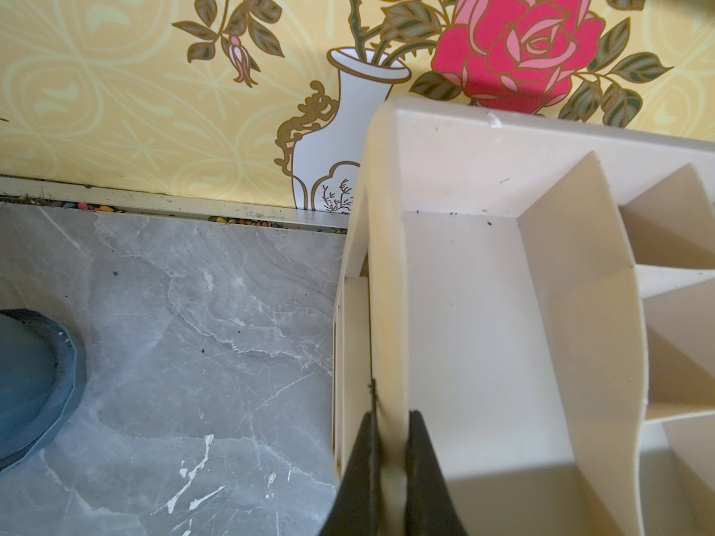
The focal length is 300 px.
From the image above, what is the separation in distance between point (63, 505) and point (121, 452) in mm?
48

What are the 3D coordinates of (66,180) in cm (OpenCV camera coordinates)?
(-33.7, -9.6, 38.3)

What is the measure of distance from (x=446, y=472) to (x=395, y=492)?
0.09m

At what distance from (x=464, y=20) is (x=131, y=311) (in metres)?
0.39

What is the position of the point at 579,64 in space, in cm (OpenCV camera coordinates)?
(17.6, -15.1, 21.7)

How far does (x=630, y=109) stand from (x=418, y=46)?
0.686 ft

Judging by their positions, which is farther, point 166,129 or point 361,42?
point 166,129

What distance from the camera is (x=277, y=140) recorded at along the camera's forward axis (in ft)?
1.00

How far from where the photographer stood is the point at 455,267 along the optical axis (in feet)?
0.57

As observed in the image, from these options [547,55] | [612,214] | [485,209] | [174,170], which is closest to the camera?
[612,214]

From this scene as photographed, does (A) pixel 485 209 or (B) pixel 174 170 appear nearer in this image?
(A) pixel 485 209

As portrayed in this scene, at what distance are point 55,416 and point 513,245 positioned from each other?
0.41 m

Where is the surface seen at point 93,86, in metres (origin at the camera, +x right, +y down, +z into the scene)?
(-0.214, -0.140, 0.264)

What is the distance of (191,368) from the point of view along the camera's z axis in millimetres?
326

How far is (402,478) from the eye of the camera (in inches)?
3.16

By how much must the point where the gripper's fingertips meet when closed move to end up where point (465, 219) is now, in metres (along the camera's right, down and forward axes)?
(0.060, -0.077, 0.090)

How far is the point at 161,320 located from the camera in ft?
1.11

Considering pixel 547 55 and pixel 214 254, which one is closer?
pixel 547 55

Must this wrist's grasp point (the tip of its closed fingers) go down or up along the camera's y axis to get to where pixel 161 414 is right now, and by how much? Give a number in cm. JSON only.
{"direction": "down", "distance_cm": 8.3}

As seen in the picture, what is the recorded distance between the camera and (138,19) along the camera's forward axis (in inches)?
8.43

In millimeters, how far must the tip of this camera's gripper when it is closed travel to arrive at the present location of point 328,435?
254

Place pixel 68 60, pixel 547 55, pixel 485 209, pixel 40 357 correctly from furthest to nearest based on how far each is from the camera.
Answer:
pixel 40 357 > pixel 68 60 > pixel 547 55 > pixel 485 209

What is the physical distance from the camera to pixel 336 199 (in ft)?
1.29

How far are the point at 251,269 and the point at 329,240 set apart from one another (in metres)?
0.10

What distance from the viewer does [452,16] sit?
0.640 feet

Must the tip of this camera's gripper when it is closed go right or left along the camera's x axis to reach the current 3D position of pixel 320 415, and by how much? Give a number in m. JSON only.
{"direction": "left", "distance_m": 0.047}

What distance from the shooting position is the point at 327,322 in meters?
0.36
